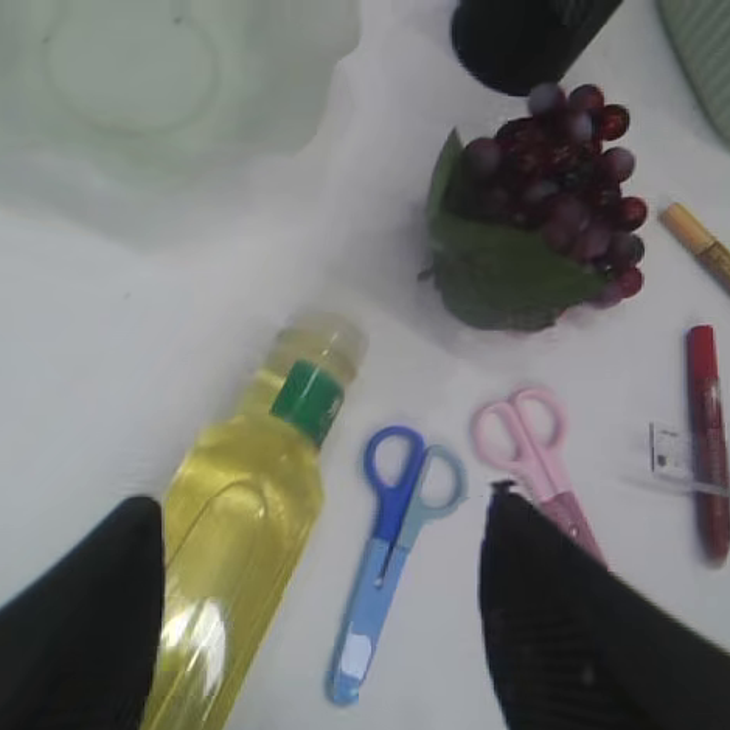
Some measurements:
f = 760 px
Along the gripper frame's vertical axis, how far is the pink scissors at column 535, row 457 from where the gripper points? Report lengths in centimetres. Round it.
down 11 cm
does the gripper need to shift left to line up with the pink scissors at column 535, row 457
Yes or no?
no
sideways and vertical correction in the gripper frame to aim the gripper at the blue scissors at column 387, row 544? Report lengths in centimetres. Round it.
right 3 cm, down 14 cm
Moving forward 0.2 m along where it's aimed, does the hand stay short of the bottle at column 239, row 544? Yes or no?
no
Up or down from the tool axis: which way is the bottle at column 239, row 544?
down
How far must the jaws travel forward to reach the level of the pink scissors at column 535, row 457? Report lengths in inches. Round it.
around 9 in
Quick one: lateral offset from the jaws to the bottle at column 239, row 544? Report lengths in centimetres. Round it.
left 3 cm
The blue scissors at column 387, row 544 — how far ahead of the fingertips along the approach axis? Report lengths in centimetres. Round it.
around 19 cm
